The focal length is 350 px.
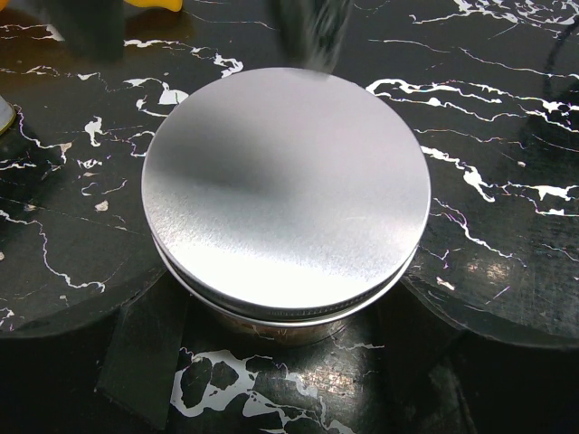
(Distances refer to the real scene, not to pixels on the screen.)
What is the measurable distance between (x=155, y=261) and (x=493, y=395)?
141 millimetres

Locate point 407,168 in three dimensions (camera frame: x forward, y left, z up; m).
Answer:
(0.102, -0.034, 0.015)

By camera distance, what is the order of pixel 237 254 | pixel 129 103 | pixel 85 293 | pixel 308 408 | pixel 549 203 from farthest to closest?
pixel 129 103
pixel 549 203
pixel 85 293
pixel 308 408
pixel 237 254

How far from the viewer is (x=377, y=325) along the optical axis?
0.111m

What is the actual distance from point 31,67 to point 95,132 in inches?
3.17

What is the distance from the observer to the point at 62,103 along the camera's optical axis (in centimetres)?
20.9

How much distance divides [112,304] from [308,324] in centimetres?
5.1

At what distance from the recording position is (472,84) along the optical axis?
0.218 meters

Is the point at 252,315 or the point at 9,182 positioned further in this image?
the point at 9,182

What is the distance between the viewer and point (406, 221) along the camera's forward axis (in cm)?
9.4

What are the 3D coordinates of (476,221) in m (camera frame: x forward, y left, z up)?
(0.170, -0.090, 0.000)

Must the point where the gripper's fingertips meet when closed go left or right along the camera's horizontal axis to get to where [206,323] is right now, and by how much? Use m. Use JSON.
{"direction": "left", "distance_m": 0.033}

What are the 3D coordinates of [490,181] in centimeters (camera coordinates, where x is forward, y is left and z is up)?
(18.2, -10.4, 2.0)

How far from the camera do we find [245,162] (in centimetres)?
10.0

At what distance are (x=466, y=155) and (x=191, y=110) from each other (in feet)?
0.492

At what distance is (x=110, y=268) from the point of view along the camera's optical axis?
0.519 feet

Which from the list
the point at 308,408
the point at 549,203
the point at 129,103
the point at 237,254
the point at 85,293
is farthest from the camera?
the point at 129,103

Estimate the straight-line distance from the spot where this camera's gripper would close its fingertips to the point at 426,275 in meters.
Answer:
0.063

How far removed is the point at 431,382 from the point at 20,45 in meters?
0.309

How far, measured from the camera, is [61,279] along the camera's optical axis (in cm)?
15.5

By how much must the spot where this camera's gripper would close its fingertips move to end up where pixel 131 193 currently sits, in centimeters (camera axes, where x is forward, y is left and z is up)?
(2.9, 7.9, 3.3)

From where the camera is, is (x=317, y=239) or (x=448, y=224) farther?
(x=448, y=224)

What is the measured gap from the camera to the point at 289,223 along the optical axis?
0.301ft

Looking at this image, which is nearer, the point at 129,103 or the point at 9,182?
the point at 9,182

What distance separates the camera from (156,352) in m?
0.095

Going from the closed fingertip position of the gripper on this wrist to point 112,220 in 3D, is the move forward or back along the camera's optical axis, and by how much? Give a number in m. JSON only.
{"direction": "forward", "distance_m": 0.021}

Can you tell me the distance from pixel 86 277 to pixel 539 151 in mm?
239
